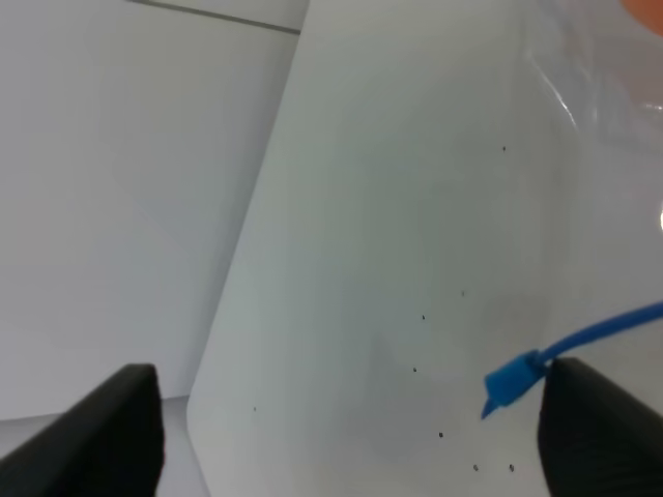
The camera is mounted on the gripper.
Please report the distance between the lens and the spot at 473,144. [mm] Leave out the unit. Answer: 325
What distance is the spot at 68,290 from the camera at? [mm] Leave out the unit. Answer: 533
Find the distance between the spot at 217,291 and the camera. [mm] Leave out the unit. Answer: 604
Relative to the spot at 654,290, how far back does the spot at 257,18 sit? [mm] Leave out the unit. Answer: 201
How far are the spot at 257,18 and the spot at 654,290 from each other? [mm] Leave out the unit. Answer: 324
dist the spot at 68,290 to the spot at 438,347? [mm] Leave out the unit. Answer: 331
